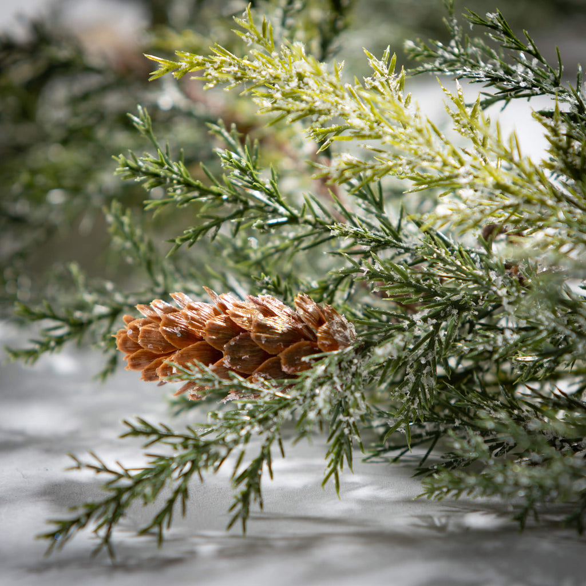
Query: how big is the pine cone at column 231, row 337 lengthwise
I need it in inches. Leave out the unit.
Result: 2.4
